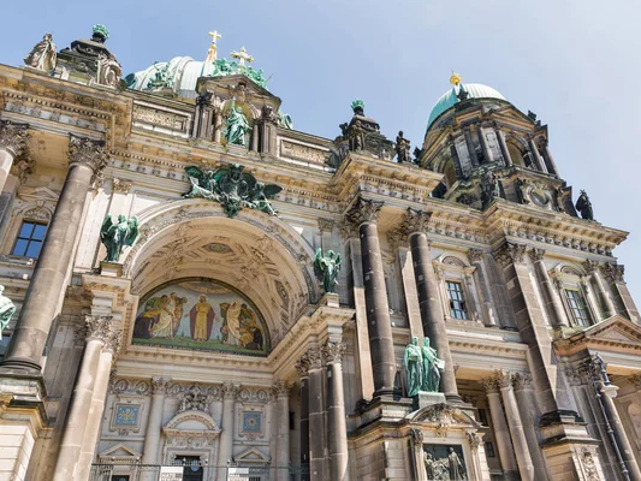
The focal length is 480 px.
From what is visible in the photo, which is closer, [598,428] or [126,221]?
[126,221]

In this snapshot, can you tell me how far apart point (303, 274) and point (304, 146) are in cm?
673

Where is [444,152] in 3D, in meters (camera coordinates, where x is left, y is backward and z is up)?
(-7.64, -29.99, 5.46)

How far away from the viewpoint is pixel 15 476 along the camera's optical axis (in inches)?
399

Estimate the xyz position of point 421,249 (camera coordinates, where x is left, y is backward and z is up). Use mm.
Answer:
(-4019, -19329, -360)

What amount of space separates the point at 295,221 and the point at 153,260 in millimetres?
5731

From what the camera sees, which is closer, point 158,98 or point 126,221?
point 126,221

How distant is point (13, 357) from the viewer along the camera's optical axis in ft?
37.6

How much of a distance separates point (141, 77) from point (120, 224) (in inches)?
749

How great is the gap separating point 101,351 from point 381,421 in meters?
8.42

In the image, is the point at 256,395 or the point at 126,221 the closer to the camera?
the point at 126,221

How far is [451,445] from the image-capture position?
47.1 ft

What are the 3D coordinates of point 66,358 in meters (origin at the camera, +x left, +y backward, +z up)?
(7.32, -13.80, -3.42)

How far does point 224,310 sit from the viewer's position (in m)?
21.5

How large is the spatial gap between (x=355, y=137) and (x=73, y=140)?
11.3 m

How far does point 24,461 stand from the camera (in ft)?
35.2

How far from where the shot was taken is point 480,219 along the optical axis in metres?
23.4

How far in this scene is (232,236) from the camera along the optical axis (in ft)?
63.2

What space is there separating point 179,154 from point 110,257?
17.2ft

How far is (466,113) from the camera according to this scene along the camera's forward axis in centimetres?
2914

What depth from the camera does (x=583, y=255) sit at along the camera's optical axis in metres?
24.4
